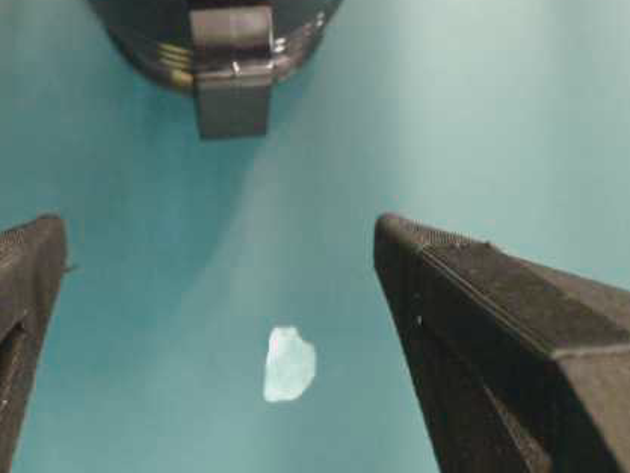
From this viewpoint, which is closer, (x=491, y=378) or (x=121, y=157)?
(x=491, y=378)

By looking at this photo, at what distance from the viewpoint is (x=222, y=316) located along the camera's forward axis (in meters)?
0.236

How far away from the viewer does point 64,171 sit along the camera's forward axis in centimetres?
24.3

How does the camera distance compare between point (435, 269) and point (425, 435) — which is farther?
point (425, 435)

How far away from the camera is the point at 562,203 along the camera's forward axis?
25.4 cm

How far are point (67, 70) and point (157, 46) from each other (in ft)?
0.183

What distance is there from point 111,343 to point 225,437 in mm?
36

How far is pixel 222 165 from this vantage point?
248mm

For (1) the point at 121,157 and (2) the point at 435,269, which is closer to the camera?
(2) the point at 435,269

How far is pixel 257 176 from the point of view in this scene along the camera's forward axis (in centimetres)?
24.8

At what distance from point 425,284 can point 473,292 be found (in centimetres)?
1.8

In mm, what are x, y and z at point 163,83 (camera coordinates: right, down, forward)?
(-38, -38, 239)

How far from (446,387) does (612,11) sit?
0.175 m

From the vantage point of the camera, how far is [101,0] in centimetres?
20.3

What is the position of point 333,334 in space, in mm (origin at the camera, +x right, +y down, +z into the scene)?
(4, 24, 237)

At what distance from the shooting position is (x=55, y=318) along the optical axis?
231 millimetres

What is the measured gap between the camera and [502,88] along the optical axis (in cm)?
26.2

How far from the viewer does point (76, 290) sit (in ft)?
0.768

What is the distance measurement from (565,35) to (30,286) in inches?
7.38

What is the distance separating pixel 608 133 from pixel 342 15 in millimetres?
78

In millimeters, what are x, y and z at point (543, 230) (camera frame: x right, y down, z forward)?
(58, -2, 251)
